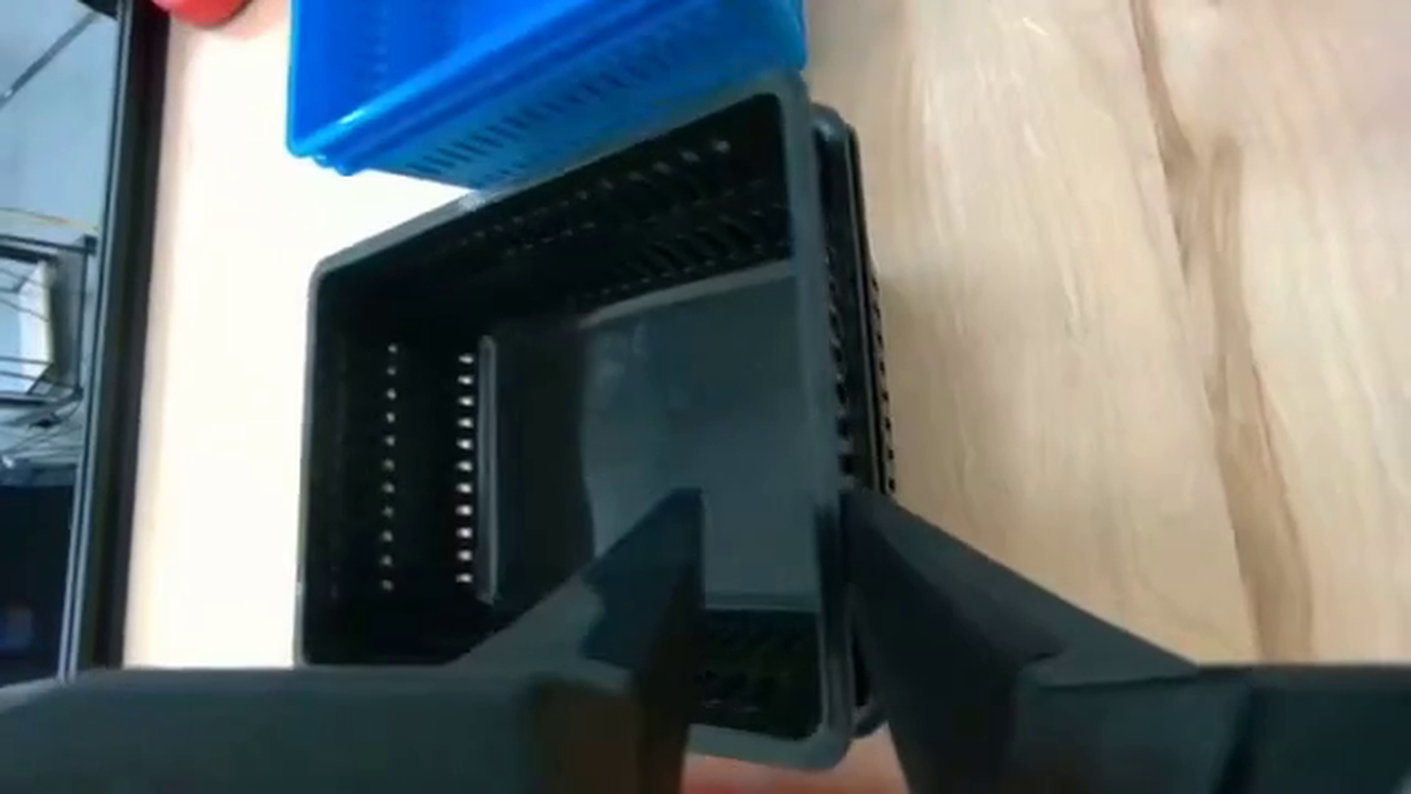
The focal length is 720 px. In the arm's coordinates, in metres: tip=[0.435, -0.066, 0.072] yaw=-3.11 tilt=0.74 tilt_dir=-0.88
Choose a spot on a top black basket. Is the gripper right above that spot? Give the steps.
Top black basket: pixel (572, 442)
Spot straight below the gripper: (909, 538)
Gap right in the image ≈ -0.099 m
Gap up in the image ≈ 0.031 m
Image right, in the arm's axes = (cos(yaw), sin(yaw)) = (cos(-3.11), sin(-3.11)) = (-1.000, -0.032)
Image up, in the arm's axes = (-sin(yaw), cos(yaw)) = (0.032, -1.000)
Move = gap right × image right + gap up × image up = -0.099 × (-1.000, -0.032) + 0.031 × (0.032, -1.000) = (0.100, -0.028) m
Goal = tip + move = (0.435, -0.066) + (0.100, -0.028) = (0.535, -0.094) m
Distance to move = √(0.100² + (-0.028)²) = 0.104 m
Lined up (within 0.02 m)? 0.104 ≥ 0.02, so no
